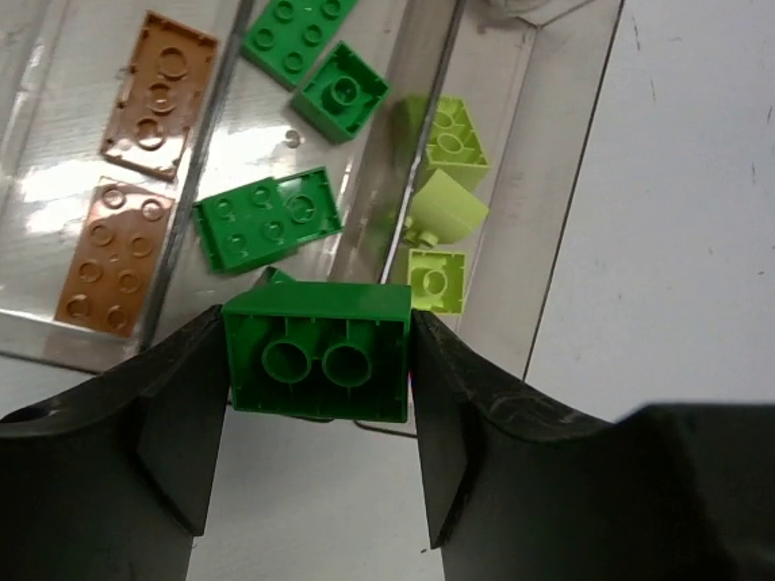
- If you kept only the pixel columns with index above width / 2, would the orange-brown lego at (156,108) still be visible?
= no
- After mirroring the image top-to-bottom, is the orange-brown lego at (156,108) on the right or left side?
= left
